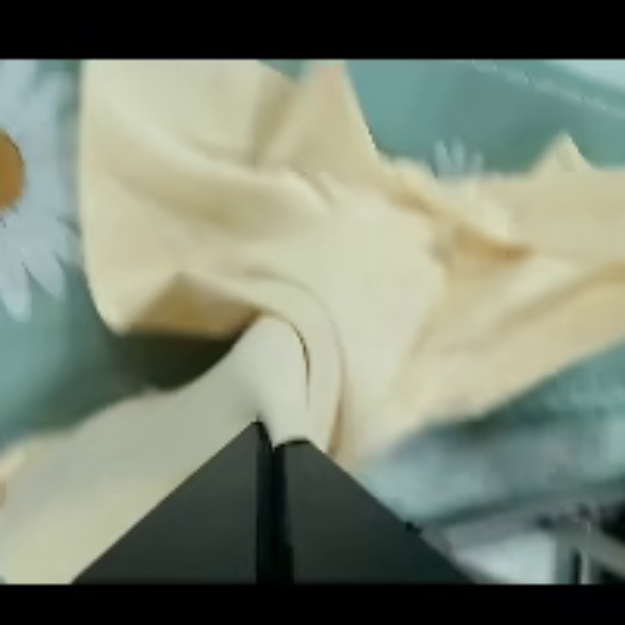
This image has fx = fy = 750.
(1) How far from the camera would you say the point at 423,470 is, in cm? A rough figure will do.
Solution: 51 centimeters.
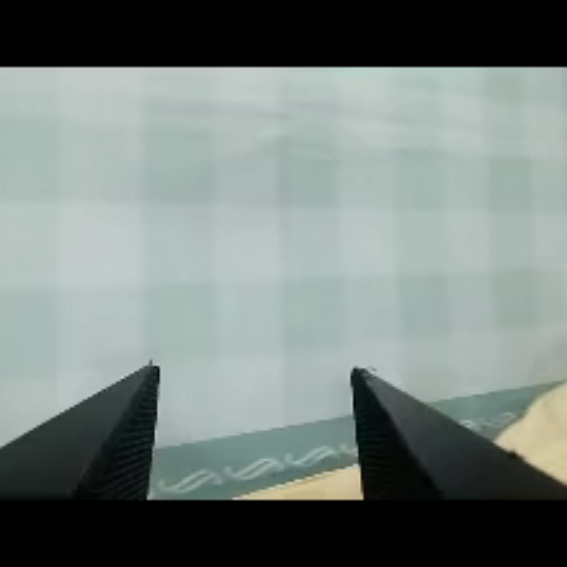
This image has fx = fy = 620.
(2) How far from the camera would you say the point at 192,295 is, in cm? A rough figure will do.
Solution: 30 centimeters.
